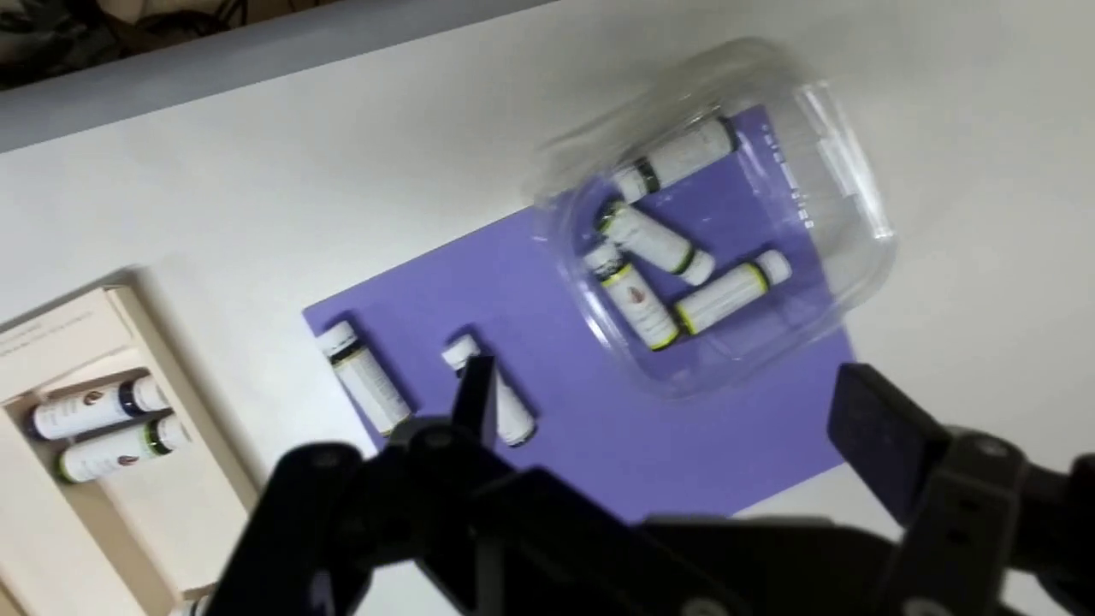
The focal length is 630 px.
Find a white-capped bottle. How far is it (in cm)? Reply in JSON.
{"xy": [758, 275], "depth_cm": 40.3}
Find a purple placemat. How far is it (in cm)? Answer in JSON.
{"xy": [697, 454], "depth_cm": 44.5}
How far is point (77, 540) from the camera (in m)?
0.389
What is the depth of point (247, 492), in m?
0.407
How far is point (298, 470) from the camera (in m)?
0.103
